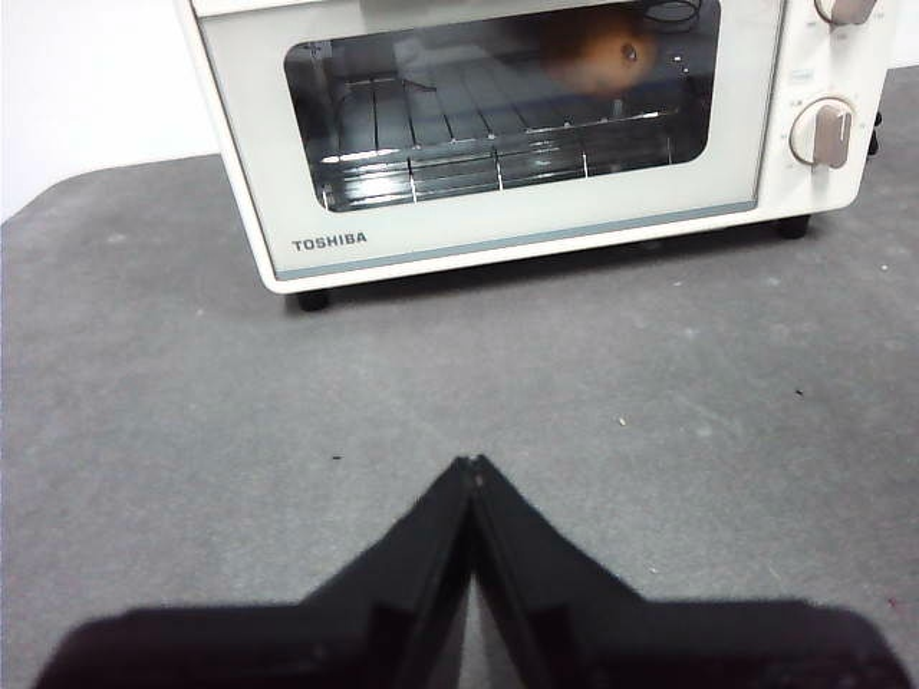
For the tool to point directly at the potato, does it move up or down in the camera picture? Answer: Up.
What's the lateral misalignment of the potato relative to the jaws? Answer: Right by 67mm.
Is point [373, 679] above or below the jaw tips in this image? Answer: Below.
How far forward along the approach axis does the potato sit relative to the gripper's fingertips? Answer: 266mm.
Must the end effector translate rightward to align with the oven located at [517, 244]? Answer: Yes.
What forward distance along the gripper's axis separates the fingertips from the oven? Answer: 273mm.
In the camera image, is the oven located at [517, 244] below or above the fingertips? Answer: Above.
